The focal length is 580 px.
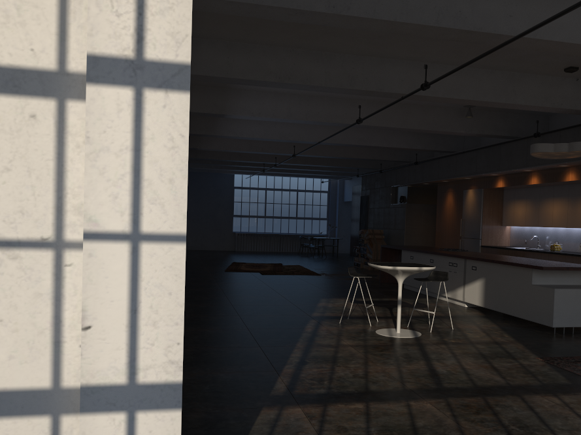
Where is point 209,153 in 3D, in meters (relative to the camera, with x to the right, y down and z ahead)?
(-2.70, -2.14, 19.62)

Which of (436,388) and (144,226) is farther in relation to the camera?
(436,388)

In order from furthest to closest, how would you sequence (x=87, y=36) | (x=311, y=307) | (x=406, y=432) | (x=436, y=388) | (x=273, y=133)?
1. (x=273, y=133)
2. (x=311, y=307)
3. (x=436, y=388)
4. (x=406, y=432)
5. (x=87, y=36)

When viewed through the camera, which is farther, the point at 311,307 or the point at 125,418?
the point at 311,307

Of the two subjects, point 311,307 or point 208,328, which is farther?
point 311,307

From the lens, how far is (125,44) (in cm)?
239

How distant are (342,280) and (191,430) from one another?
10.9 metres

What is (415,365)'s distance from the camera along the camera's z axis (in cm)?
604

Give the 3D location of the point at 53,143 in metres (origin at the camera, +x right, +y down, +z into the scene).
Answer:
(-0.98, -0.31, 2.46)

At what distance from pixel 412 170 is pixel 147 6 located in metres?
15.4

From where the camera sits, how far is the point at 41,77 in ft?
8.06

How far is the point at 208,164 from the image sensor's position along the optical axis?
21.8 m

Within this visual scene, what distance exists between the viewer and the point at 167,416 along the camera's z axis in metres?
2.42

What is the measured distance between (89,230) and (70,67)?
691 mm

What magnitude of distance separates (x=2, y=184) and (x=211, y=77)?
241 inches

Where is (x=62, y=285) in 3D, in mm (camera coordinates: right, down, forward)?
(-958, 289, 2469)

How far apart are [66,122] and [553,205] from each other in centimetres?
1174

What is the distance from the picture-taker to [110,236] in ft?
7.80

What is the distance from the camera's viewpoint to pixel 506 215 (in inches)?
550

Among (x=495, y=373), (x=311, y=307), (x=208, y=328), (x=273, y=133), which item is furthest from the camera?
(x=273, y=133)

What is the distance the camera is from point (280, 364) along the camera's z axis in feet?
19.6

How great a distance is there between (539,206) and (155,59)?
11948mm

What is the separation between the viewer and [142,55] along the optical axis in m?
2.40
